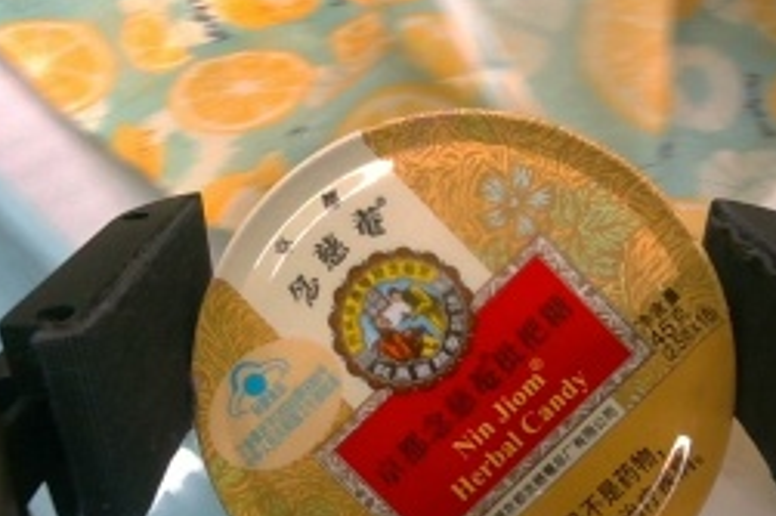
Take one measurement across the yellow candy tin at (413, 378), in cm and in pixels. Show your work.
Physical size ≈ 6.2 cm
Endpoints: (196, 378), (734, 378)
Size in the image = 734 − 196 = 538 px
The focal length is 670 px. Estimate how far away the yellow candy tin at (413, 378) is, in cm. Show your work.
Depth = focal length × physical size ÷ size in the image = 670 × 6.2 ÷ 538 = 7.7 cm
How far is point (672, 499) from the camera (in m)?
0.08
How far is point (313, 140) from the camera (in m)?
0.25
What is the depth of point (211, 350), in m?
0.08
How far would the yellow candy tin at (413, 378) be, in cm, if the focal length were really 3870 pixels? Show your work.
Depth = focal length × physical size ÷ size in the image = 3870 × 6.2 ÷ 538 = 44.6 cm
